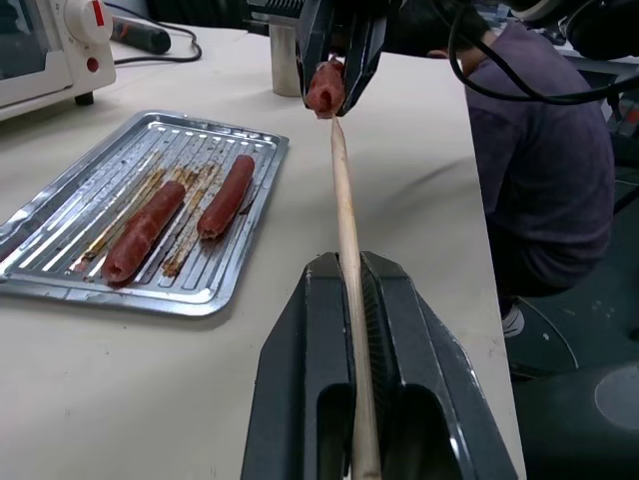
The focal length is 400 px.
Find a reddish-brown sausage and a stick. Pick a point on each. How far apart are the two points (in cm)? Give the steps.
Reddish-brown sausage: at (326, 94), depth ≈ 15.1 cm
Stick: at (366, 442), depth ≈ 6.4 cm
Gap across the image ≈ 8.9 cm
Depth gap = 15.1 − 6.4 = 8.7 cm
Distance = √(gap across the image² + depth gap²) = √(8.9² + 8.7²) = 12.4 cm
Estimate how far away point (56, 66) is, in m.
0.331
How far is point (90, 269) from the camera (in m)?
0.211
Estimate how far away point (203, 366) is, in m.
0.169
